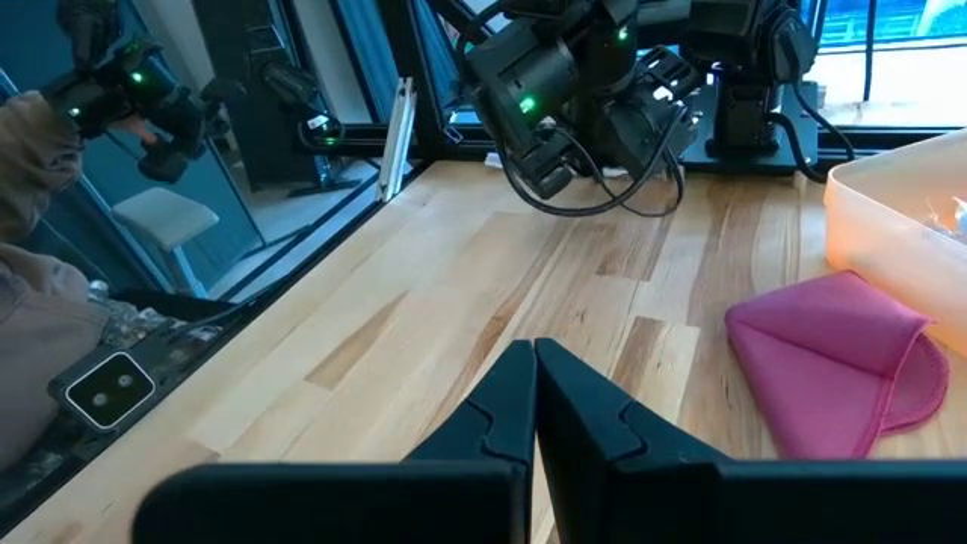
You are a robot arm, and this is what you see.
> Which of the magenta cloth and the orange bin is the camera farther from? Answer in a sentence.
The orange bin is the farther one.
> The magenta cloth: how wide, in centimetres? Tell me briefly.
roughly 9.4 centimeters
